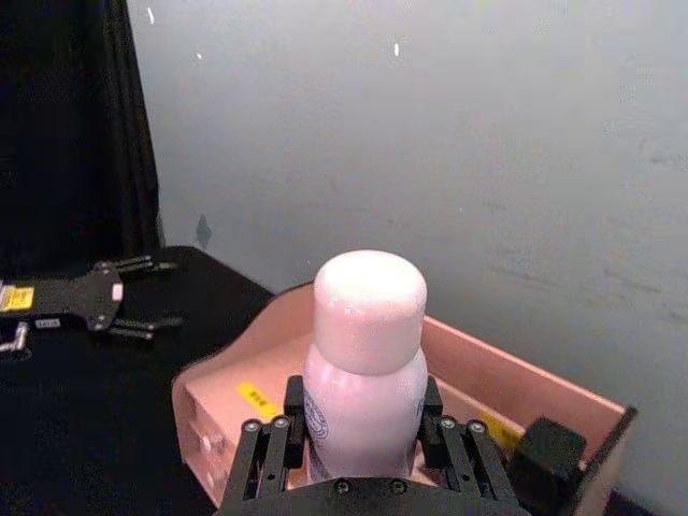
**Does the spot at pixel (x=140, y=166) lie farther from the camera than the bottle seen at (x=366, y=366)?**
yes

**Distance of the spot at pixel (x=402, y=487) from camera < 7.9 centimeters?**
no

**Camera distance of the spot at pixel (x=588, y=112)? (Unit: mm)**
327

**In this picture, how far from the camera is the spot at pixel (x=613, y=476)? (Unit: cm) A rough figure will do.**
27

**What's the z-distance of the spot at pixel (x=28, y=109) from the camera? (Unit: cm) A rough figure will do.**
82

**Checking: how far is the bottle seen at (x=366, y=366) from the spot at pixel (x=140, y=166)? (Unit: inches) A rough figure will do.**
40

